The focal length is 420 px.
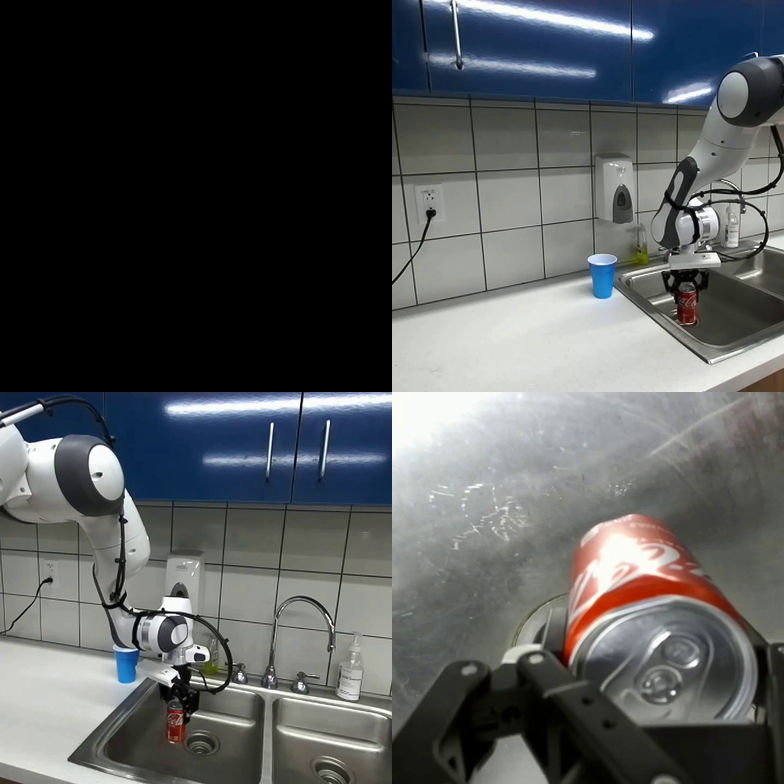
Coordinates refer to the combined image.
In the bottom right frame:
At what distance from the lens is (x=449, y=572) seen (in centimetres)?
27.3

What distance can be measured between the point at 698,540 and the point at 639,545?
12.2cm

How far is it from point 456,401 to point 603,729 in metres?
0.22

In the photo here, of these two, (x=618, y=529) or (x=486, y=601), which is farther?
(x=486, y=601)

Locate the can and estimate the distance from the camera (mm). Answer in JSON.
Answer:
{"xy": [658, 621], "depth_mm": 128}

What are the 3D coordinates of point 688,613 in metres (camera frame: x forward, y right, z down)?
(0.126, 0.030, 0.008)

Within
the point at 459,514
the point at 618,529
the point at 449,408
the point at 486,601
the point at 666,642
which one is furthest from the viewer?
the point at 486,601

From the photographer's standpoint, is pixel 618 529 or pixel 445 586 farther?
pixel 445 586

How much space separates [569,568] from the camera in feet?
0.90

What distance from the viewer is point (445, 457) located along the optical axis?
244mm

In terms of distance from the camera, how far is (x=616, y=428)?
23.8 centimetres

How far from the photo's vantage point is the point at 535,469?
0.25 metres

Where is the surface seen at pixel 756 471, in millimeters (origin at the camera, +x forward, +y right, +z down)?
(245, 96, -67)

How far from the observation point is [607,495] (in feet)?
0.83

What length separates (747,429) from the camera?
236mm

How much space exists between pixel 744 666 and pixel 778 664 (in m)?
0.02

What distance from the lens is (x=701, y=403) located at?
0.23 metres
